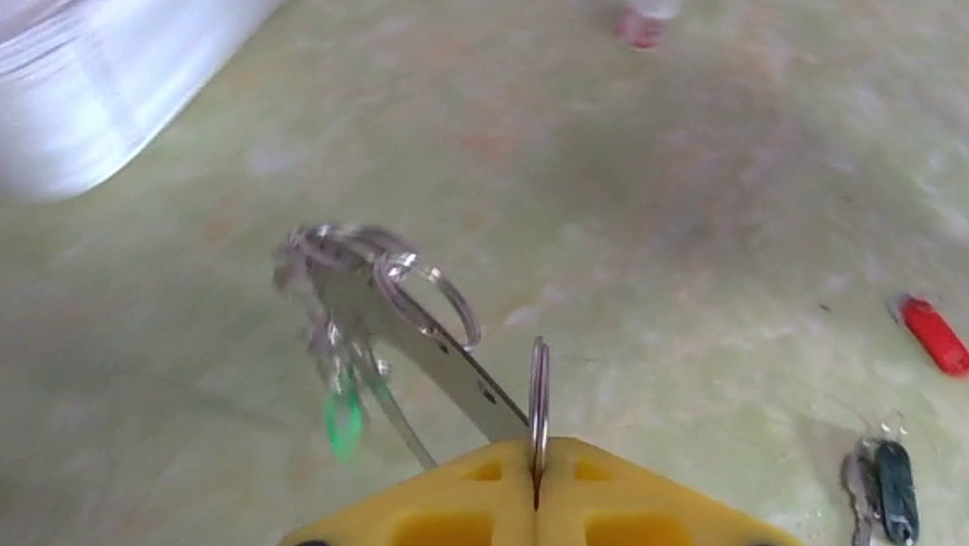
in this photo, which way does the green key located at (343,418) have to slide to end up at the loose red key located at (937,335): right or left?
Right
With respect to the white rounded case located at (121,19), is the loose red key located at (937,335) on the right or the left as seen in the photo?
Right
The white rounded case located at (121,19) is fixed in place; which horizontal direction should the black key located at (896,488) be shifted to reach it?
Left
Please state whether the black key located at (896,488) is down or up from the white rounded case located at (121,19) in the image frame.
Down
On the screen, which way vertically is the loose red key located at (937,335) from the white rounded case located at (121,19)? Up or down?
Down
